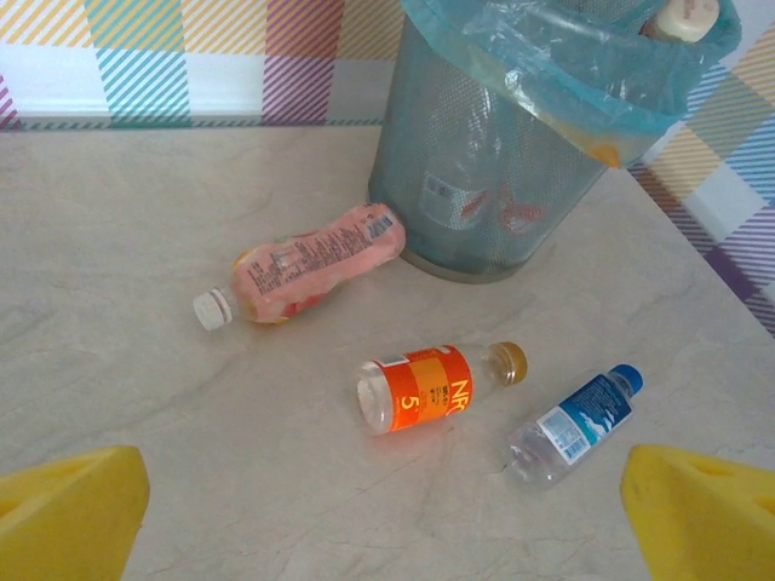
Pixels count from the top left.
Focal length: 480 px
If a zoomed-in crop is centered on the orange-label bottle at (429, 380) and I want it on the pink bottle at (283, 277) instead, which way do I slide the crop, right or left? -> left
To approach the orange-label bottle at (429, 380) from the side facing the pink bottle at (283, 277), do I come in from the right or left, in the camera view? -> left
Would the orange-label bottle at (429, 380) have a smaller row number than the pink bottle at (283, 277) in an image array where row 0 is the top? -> no
